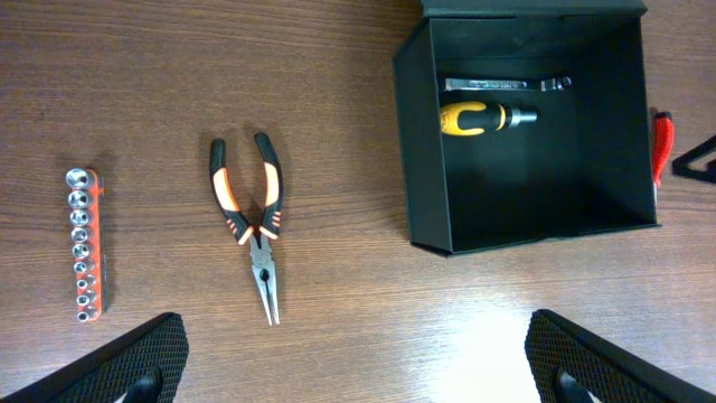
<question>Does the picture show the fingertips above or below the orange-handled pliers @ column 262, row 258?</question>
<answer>below</answer>
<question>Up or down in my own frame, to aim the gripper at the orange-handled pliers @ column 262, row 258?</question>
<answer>down</answer>
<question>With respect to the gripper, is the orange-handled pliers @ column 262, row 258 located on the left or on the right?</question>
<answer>left</answer>
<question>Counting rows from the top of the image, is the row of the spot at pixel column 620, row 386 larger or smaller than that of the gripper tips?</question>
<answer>larger</answer>
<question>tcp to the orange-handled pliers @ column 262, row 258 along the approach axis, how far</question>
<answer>around 18 centimetres</answer>
